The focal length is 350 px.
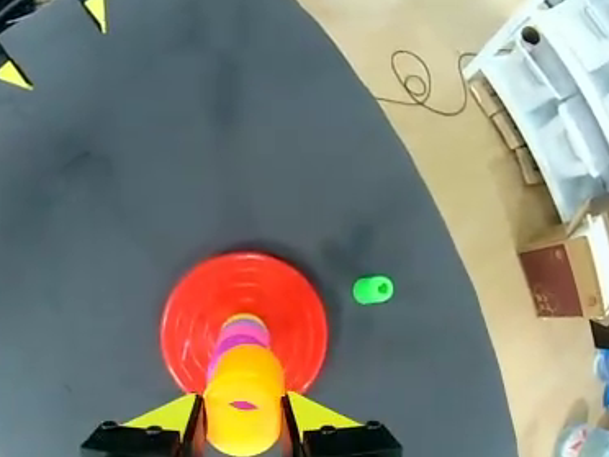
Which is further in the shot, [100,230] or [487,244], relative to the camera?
[487,244]

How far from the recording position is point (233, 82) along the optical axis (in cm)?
39.5

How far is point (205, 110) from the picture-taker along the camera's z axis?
15.09 inches

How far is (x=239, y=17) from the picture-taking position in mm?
418

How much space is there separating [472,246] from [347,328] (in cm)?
109.1

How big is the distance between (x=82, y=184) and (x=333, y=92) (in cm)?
32.2

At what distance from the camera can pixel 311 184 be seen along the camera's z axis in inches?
15.11

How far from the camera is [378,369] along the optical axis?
1.169ft

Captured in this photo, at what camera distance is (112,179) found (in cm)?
35.2

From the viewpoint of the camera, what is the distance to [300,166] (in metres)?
0.39

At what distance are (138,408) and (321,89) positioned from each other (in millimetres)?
433

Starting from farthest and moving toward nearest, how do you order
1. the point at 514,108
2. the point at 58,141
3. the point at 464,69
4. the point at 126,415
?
the point at 464,69
the point at 514,108
the point at 58,141
the point at 126,415

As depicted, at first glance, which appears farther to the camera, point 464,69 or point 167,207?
point 464,69

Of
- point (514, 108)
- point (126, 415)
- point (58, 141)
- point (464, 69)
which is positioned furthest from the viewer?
point (464, 69)

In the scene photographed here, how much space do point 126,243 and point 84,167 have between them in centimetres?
11.4

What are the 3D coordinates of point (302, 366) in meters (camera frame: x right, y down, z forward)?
(0.000, 0.136, 0.325)

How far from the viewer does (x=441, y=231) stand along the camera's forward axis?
397 millimetres

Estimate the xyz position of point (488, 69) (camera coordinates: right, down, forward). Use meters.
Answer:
(0.850, -0.736, 1.293)

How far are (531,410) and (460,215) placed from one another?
97.9 centimetres

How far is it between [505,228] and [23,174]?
60.96 inches

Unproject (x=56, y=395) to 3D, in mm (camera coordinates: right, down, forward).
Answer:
(-286, 190, 292)

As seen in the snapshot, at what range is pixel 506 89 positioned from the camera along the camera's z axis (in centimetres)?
128.3

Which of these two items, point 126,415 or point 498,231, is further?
point 498,231
